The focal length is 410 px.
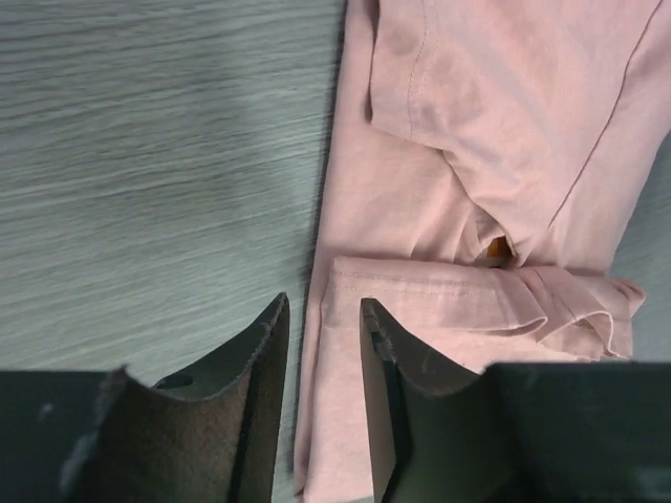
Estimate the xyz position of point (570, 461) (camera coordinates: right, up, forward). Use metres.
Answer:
(0.017, -0.015, 0.030)

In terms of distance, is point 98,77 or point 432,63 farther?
point 432,63

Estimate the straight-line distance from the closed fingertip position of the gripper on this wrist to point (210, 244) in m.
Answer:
0.069

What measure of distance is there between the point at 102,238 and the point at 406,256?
0.469 ft

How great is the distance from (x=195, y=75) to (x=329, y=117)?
0.059 meters

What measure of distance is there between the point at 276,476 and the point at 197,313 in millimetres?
130

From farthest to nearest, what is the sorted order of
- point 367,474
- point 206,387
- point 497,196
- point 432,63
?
1. point 367,474
2. point 497,196
3. point 432,63
4. point 206,387

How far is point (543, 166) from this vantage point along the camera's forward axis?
8.67 inches

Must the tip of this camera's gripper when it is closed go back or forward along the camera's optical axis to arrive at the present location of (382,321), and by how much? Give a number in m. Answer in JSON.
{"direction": "back", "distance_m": 0.033}

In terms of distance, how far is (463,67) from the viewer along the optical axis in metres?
0.172

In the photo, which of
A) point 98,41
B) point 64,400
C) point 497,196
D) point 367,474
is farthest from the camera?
point 367,474

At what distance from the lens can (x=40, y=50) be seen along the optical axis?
0.452 feet

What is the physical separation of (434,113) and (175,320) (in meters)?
0.152

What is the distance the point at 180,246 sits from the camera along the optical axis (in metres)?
0.181

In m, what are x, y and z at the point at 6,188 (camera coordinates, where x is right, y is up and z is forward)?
(-0.120, 0.024, 0.148)

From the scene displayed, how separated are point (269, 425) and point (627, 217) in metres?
0.293

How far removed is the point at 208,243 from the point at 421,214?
0.109 m

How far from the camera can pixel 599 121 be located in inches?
9.05

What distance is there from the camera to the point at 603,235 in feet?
0.901

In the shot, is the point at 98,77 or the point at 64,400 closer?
the point at 64,400

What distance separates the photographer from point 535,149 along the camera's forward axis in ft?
0.696

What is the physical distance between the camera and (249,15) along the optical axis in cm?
15.9

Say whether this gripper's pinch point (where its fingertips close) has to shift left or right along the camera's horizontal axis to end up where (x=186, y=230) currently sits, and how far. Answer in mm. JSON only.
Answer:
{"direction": "left", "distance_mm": 62}

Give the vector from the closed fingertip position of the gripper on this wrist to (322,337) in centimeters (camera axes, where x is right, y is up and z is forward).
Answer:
(-0.4, -2.6, 6.6)

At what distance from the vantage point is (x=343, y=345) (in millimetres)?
216

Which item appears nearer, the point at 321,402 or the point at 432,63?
the point at 432,63

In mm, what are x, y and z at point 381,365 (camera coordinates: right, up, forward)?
(10, -24, 88)
